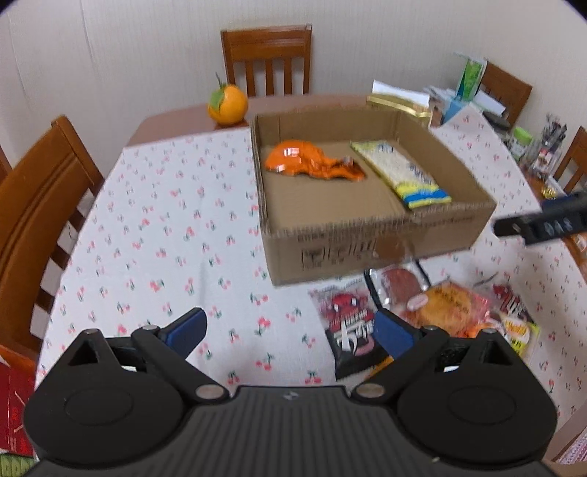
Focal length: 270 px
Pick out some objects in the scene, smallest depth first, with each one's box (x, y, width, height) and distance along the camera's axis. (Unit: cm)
cardboard box: [251, 108, 245, 177], 21.2 cm
orange snack packet: [402, 281, 89, 56], 21.5 cm
black snack packet: [309, 280, 79, 100], 23.3 cm
clear red candy packet: [369, 262, 60, 48], 26.3 cm
yellow blue snack packet: [350, 141, 102, 69], 31.1 cm
orange plastic bag: [265, 140, 100, 41], 36.0 cm
orange fruit: [207, 74, 41, 52], 45.4 cm
wooden chair: [221, 24, 91, 73], 92.6 cm

